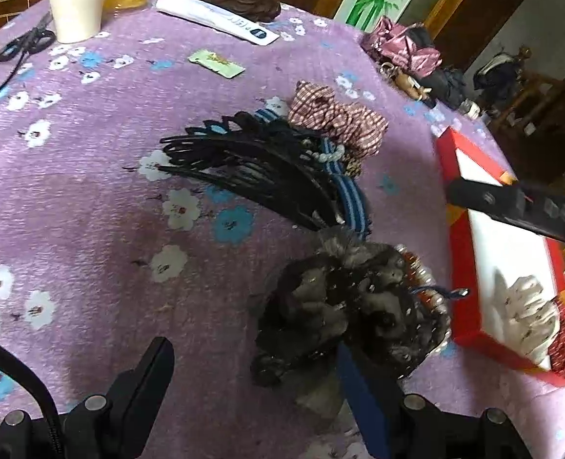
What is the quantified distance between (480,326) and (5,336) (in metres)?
0.285

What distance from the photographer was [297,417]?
0.415 ft

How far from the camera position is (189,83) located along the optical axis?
0.223 metres

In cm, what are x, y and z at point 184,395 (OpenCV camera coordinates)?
(-4.3, 7.4, 11.4)

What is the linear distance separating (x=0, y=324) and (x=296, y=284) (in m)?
0.148

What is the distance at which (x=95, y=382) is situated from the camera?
101 millimetres

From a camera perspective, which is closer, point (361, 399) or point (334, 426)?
point (361, 399)

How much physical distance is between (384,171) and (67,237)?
24.4cm

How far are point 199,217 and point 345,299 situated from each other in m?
0.091

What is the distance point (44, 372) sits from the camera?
9.2 cm

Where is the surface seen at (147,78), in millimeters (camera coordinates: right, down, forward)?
(-108, -130, 211)

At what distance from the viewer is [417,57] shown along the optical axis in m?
0.388

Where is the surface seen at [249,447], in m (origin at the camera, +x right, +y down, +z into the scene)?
(-0.014, 0.100, 0.111)

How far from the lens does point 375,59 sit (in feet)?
1.364

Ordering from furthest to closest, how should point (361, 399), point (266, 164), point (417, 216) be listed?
point (417, 216), point (266, 164), point (361, 399)

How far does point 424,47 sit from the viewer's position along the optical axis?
38.2cm

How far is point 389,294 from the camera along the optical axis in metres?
0.125

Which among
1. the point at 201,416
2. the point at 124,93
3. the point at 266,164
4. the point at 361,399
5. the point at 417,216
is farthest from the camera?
the point at 417,216

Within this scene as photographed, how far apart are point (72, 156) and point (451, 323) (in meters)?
0.290

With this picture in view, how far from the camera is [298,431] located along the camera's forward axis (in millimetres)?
123

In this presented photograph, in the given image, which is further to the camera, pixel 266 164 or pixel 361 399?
pixel 266 164

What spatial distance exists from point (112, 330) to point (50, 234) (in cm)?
6.5

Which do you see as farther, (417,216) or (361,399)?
(417,216)
